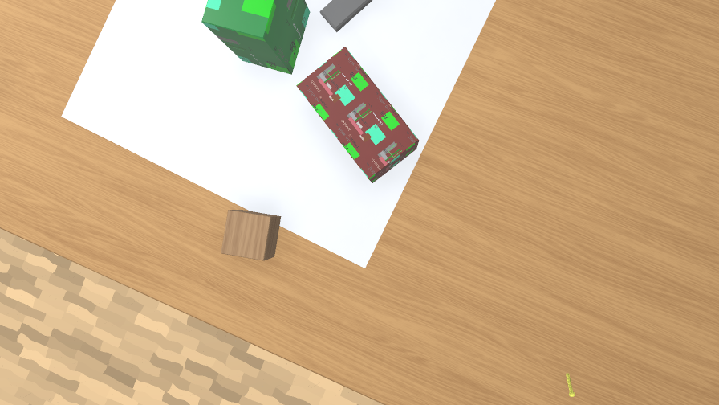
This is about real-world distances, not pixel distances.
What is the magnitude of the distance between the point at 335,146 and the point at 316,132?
0.095ft

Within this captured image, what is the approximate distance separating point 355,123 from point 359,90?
0.035 meters

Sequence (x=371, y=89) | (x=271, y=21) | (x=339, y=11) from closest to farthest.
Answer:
1. (x=271, y=21)
2. (x=371, y=89)
3. (x=339, y=11)

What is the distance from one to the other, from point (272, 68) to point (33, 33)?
316 millimetres

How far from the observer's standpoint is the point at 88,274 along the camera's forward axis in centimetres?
132.7

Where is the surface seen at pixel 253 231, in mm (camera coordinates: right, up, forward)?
(-118, -32, 552)

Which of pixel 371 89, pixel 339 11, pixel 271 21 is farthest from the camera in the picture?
pixel 339 11

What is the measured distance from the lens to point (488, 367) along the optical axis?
1.900ft

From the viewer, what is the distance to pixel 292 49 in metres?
0.575

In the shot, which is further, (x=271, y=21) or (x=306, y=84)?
(x=306, y=84)

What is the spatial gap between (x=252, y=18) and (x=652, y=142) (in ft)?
1.520

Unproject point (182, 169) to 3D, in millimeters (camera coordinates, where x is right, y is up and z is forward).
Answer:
(-219, 41, 611)

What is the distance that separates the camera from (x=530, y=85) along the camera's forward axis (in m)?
0.580

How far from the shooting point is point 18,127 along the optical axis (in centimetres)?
63.0

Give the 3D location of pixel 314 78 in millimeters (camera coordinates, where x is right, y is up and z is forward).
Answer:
(-48, 131, 522)

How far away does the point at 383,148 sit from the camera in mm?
515

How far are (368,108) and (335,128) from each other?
0.041 m

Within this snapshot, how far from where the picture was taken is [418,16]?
59.1 centimetres

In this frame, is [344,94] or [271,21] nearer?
[271,21]

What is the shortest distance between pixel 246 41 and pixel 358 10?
0.154 meters

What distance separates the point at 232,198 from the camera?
1.987 feet

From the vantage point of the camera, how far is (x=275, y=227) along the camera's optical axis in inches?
22.86
